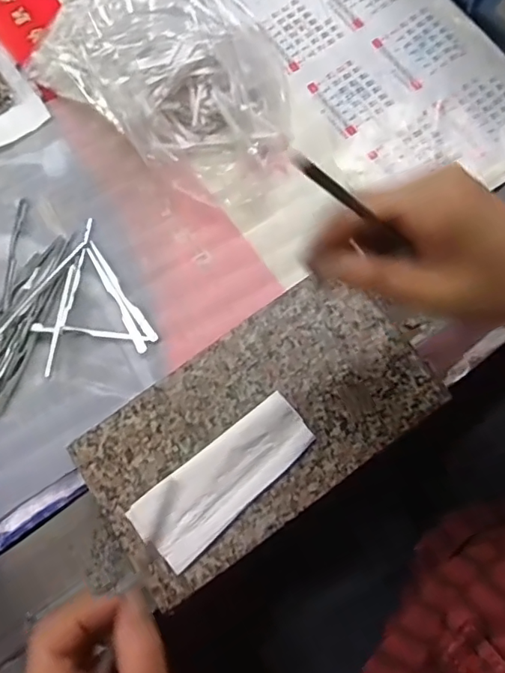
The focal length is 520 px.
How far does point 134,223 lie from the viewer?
0.45m

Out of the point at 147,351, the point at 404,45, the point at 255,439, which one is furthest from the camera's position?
the point at 404,45

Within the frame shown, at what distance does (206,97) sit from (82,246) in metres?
0.16

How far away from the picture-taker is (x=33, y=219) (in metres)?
0.45

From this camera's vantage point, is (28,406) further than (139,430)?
Yes

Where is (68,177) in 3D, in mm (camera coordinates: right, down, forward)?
(-162, -139, 456)

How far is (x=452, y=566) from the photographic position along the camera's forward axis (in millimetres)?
395

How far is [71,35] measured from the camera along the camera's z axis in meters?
0.42

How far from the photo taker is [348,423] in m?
0.36

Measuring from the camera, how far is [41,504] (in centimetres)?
39.8

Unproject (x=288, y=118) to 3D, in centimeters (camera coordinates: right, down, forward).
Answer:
(3.0, -18.7, 44.4)

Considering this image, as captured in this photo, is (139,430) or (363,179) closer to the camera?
(139,430)

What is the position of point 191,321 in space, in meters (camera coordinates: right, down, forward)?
(-0.049, -0.012, 0.420)

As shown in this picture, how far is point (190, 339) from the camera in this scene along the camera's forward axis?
1.366 ft

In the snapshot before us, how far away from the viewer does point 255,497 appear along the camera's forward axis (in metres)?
0.36

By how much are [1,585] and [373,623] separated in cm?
33.5

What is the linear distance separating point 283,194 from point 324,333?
0.13 metres

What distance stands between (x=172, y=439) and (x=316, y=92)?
1.060 ft

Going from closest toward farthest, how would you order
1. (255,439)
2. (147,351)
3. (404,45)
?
(255,439)
(147,351)
(404,45)

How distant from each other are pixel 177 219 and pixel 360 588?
39.2 centimetres

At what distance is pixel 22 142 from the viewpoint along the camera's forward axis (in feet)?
1.53

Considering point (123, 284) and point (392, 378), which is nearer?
point (392, 378)

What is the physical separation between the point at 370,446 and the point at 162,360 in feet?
0.56
